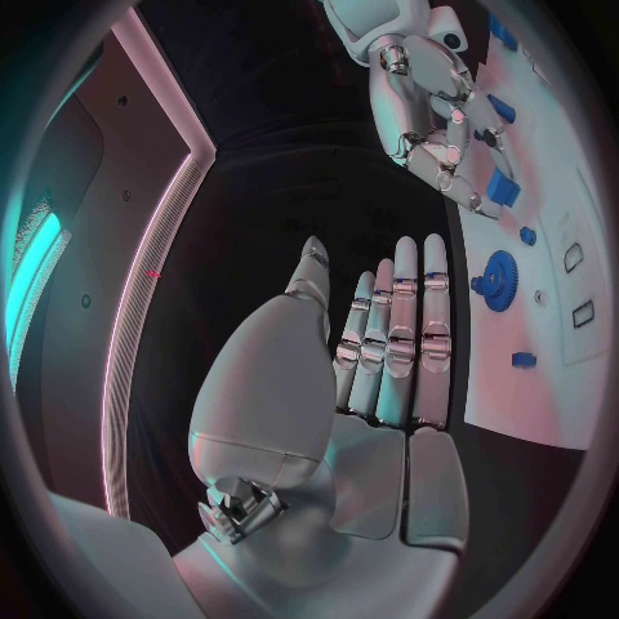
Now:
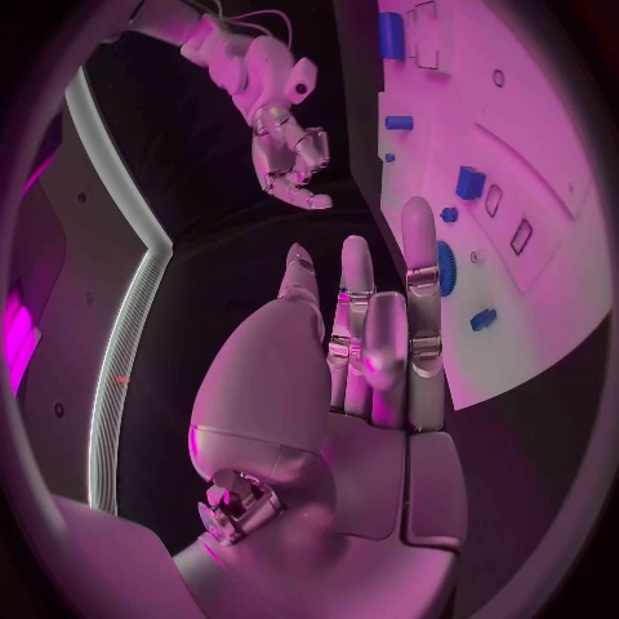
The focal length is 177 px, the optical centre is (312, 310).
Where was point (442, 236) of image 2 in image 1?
[514, 252]
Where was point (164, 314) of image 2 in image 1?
[200, 218]
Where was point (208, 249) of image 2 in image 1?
[254, 161]
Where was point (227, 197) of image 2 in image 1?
[281, 113]
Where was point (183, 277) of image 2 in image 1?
[224, 185]
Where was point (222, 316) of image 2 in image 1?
[260, 232]
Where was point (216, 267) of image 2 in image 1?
[260, 181]
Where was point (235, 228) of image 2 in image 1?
[285, 146]
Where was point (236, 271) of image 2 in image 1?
[281, 190]
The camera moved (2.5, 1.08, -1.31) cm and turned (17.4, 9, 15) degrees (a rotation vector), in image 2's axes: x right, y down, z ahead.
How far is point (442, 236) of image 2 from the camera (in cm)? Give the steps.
In image 1: (514, 252)
Lens distortion: too large to triangulate
Estimated depth ≈ 18.5 cm
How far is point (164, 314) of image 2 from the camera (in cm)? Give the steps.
In image 1: (200, 218)
Lens distortion: too large to triangulate
Estimated depth ≈ 96.0 cm
